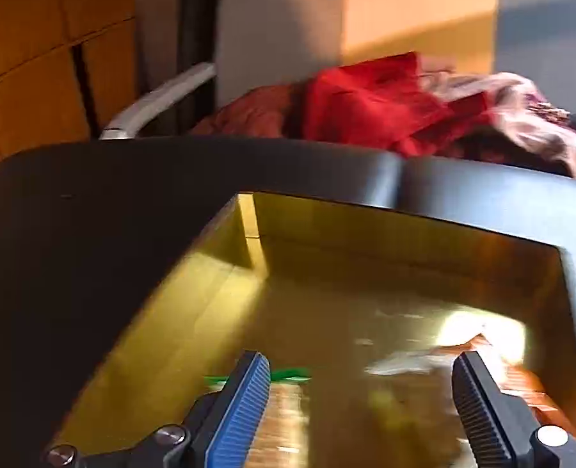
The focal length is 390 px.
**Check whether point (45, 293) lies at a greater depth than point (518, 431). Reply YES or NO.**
YES

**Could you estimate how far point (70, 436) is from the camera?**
7.1 inches

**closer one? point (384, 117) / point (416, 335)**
point (416, 335)

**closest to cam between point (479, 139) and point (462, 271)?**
point (462, 271)

